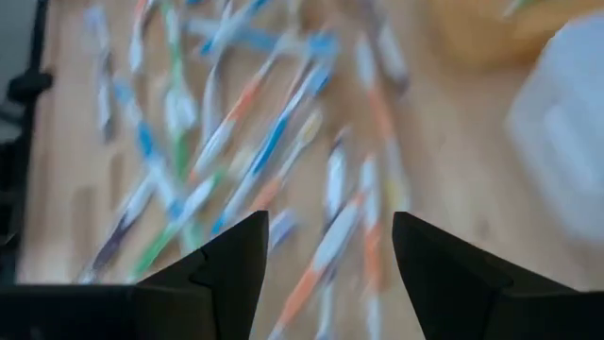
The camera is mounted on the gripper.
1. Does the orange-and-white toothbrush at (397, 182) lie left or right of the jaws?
right
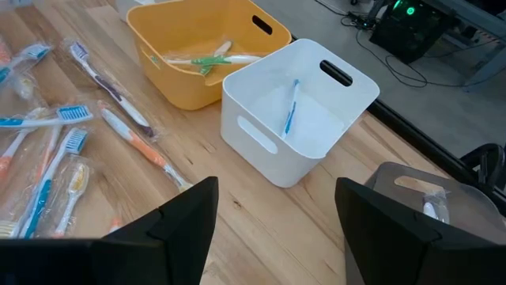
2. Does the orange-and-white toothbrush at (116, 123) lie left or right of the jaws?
left
